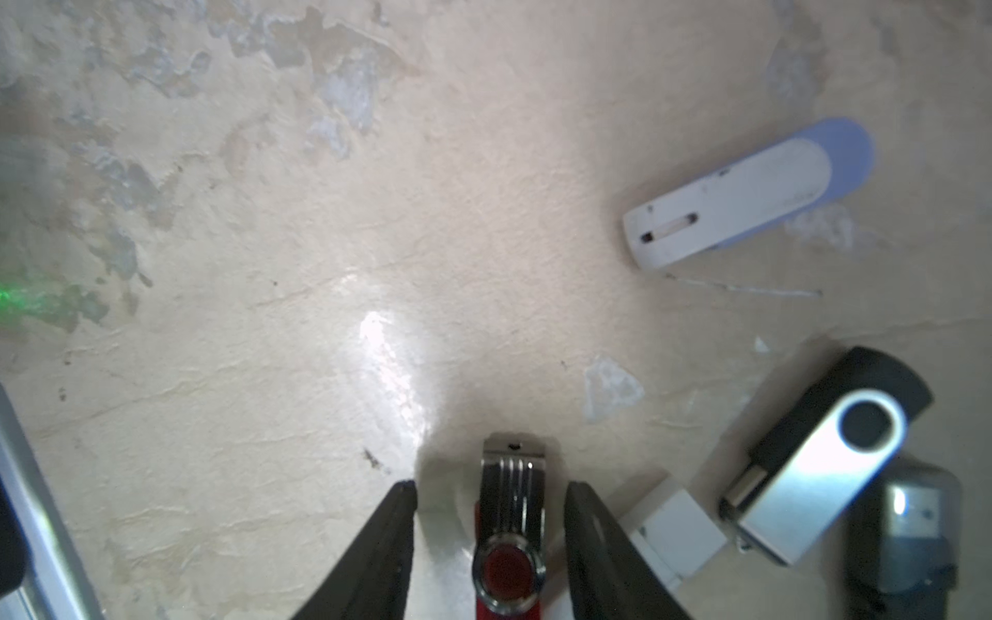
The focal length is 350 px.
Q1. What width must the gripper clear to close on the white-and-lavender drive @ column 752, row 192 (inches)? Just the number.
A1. 0.7

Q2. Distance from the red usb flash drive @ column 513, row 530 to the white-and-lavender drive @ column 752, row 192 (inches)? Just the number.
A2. 4.0

